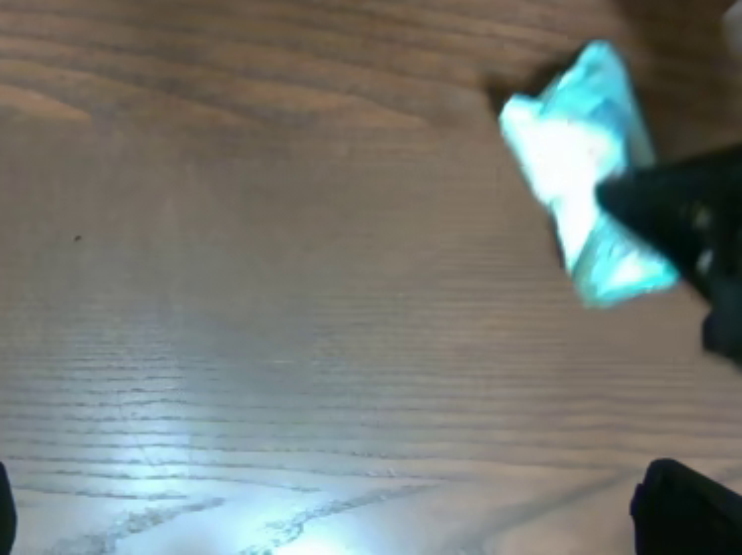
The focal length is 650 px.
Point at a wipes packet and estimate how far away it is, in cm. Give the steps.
Position in the image: (576, 133)
Edge pixels: (556, 80), (631, 296)
Span in the image = √((631 - 556)² + (296 - 80)²) = 229 px
Real span ≈ 11.7 cm
Distance from the camera = focal length × real span / span in the image = 650 × 11.7 / 229 = 33.2 cm
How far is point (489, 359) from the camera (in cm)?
33.3
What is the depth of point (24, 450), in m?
0.302
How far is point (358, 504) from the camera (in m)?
0.327
